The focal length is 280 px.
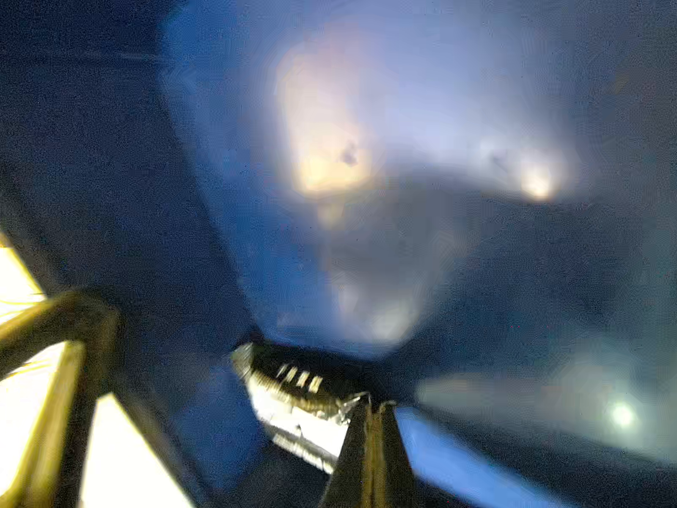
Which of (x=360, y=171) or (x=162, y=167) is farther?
(x=162, y=167)

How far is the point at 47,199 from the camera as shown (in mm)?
99

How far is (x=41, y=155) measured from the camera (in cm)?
9.8

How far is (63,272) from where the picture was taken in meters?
0.102

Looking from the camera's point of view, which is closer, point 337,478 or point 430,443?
point 337,478

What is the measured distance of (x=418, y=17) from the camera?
0.065m

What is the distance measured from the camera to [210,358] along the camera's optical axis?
0.452ft

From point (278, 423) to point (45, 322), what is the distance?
0.297ft

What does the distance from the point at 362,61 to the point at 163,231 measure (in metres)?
0.100

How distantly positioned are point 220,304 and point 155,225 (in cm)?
4.2

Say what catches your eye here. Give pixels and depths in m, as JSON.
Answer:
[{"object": "black packet", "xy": [299, 386], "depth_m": 0.124}]

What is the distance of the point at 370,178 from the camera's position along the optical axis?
0.284 feet

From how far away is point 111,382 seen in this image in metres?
0.108

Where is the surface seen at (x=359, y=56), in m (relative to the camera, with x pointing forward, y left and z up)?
(0.075, -0.006, 0.049)

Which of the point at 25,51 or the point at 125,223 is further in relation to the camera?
the point at 125,223

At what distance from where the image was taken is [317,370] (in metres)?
0.128

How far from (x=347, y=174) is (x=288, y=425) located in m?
0.105

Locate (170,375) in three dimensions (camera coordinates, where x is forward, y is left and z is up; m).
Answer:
(0.126, 0.069, -0.047)
